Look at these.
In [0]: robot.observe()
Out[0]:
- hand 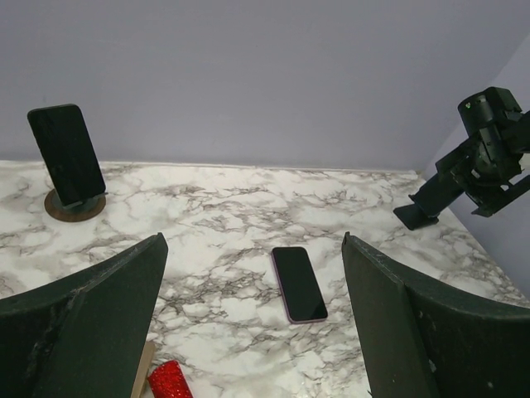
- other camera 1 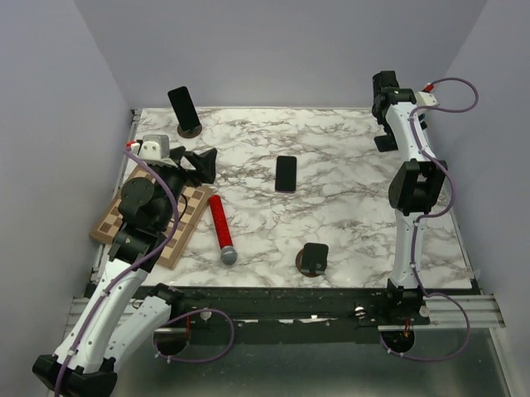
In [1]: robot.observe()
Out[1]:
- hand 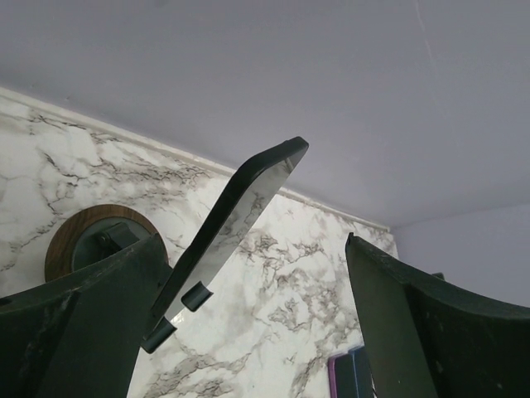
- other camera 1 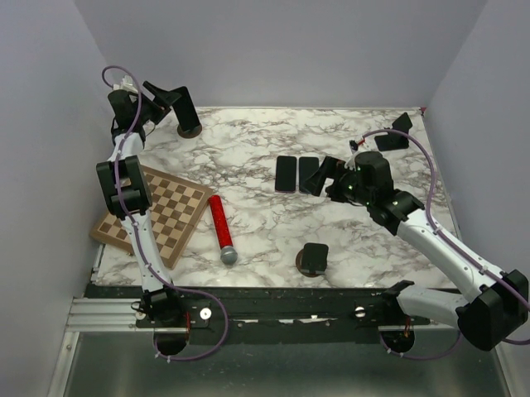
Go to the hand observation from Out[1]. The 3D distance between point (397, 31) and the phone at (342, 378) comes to 46 centimetres.
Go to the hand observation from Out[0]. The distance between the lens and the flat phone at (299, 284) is 57 centimetres.
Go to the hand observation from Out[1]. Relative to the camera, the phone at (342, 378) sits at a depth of 48 centimetres.
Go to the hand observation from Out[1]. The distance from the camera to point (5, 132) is 21 centimetres.
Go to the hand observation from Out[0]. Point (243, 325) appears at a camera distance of 49 centimetres.
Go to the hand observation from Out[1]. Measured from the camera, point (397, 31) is 22 centimetres away.
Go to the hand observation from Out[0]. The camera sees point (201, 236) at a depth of 59 centimetres.
